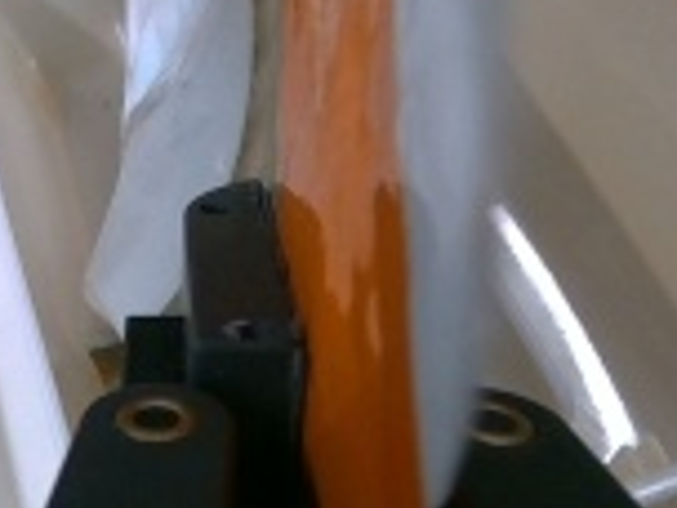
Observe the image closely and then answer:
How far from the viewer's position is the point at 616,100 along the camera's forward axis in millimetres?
189

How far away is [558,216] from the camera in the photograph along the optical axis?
0.673 feet

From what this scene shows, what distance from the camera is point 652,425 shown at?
7.33 inches

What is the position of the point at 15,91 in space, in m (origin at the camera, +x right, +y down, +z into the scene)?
(-0.063, -0.032, 0.180)

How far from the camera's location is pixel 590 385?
0.624 ft

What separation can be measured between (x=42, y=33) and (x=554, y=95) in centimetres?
10.9

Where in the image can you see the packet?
[340,104]

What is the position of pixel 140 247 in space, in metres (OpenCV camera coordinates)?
(-0.024, -0.001, 0.115)

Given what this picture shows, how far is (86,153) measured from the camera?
0.210 meters

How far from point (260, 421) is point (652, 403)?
12.5 centimetres

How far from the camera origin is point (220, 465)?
0.222ft

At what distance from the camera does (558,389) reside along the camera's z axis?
0.624 feet

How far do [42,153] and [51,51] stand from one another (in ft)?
0.107

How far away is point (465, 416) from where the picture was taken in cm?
7.5
